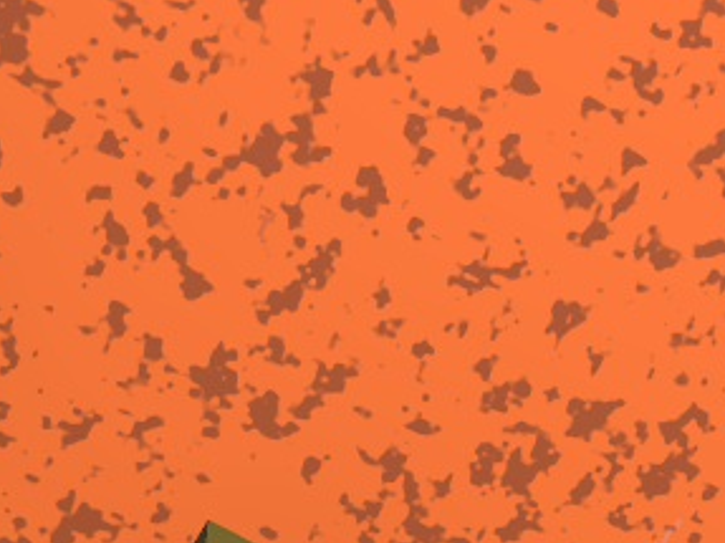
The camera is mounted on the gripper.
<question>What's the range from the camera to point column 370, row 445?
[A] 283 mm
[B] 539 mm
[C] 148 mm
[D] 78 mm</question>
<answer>C</answer>
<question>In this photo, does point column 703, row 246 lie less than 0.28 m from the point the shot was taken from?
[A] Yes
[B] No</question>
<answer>A</answer>
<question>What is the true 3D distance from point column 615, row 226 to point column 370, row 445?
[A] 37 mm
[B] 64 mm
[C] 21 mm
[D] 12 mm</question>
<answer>A</answer>
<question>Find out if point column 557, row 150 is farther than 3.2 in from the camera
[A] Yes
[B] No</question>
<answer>A</answer>
